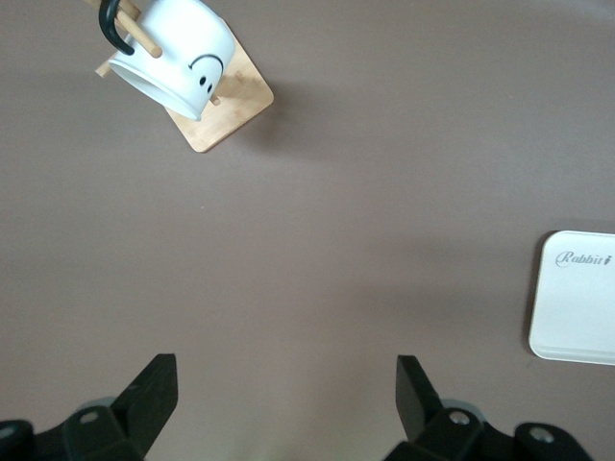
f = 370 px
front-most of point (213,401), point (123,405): point (123,405)
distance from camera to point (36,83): 0.629 m
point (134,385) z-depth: 0.123 m
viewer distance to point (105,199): 0.646 m
